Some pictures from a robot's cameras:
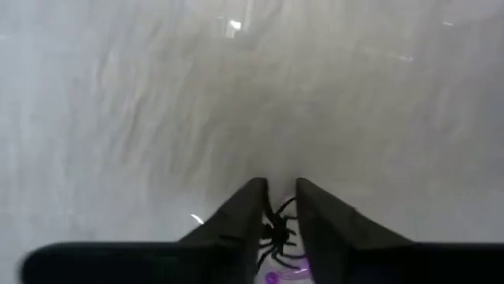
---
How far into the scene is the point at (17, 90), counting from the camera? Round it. 6 centimetres
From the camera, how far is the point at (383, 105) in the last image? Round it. 7 centimetres
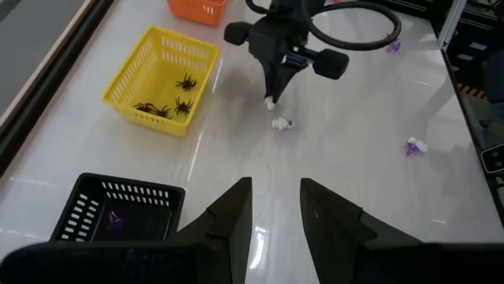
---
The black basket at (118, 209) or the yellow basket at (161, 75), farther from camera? the yellow basket
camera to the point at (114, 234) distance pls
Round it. 29 centimetres
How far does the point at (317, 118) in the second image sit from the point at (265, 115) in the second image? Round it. 9 centimetres
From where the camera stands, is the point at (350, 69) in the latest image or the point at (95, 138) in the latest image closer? the point at (95, 138) in the latest image
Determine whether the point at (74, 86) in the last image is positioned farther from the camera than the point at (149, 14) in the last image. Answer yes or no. no
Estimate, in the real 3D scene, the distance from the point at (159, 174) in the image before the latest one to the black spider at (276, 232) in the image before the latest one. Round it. 4 centimetres
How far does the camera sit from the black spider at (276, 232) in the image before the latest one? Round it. 9 centimetres
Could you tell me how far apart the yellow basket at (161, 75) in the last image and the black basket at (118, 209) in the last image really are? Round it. 21 centimetres
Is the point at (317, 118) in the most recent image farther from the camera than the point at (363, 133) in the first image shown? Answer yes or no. yes
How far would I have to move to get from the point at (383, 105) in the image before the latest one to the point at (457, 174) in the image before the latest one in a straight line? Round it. 4 centimetres
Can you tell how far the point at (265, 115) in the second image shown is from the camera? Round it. 42 centimetres
